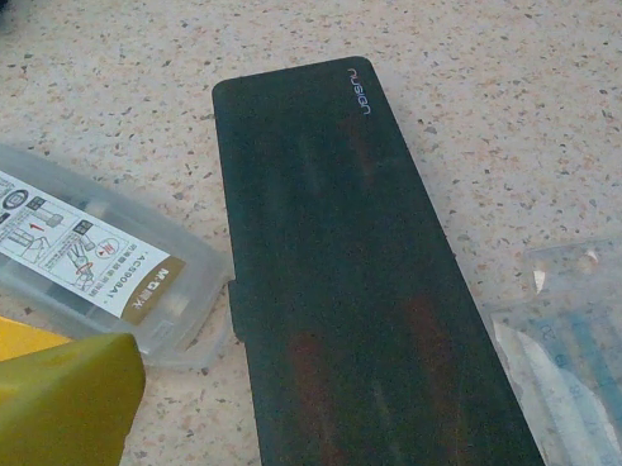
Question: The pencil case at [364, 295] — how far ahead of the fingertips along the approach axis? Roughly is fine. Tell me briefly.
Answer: 2 inches or so.

